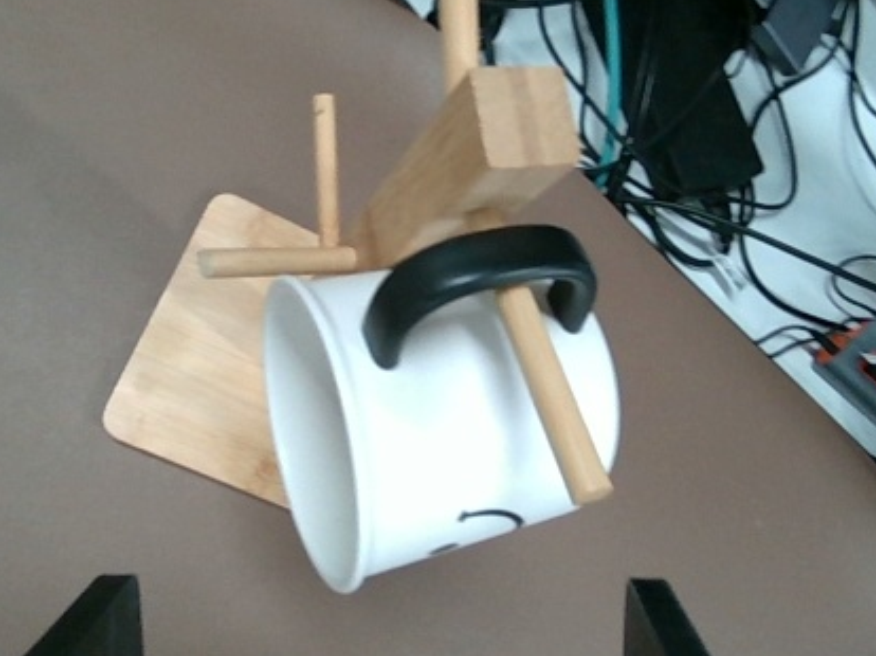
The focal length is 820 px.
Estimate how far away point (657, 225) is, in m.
0.624
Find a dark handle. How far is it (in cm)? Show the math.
Position in the image: (504, 257)
Opposite edges: (366, 313), (590, 269)
Size in pixels = √((590 - 366)² + (313 - 269)²) = 228 px
Physical size ≈ 6.0 cm
Distance = focal length × physical size / size in pixels = 820 × 6.0 / 228 = 21.6 cm
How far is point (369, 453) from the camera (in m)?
0.208
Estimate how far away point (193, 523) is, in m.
0.467
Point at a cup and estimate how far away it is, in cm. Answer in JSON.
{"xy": [415, 453], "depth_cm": 21.3}
